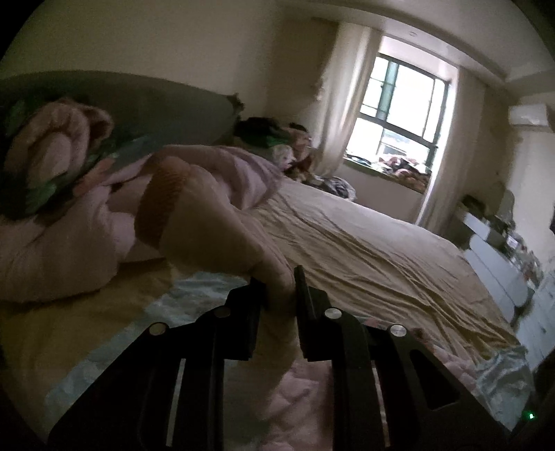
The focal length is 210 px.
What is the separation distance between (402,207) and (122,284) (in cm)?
285.4

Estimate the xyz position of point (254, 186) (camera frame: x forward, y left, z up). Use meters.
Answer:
(0.845, 0.088, 0.140)

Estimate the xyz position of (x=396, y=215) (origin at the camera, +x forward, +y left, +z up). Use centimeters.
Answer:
(246.0, -154.7, 7.5)

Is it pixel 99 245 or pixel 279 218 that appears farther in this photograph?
pixel 279 218

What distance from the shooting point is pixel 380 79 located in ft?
7.984

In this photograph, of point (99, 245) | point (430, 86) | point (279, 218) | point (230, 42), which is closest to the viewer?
point (99, 245)

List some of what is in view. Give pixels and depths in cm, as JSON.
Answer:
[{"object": "dark headboard panel", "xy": [139, 104], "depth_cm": 82.2}]

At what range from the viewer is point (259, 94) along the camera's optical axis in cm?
224.0

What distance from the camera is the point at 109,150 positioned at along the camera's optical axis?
44.7cm

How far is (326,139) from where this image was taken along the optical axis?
2267mm

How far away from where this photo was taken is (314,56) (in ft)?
6.886

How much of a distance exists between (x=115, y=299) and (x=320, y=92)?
2596 mm

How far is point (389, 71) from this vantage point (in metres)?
2.325

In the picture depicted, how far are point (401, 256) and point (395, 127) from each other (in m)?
2.623

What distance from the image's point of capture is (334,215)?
3.947ft

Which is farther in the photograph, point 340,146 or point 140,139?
point 340,146

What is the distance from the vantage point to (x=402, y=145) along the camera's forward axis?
267.5 cm

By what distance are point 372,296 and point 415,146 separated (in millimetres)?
3013
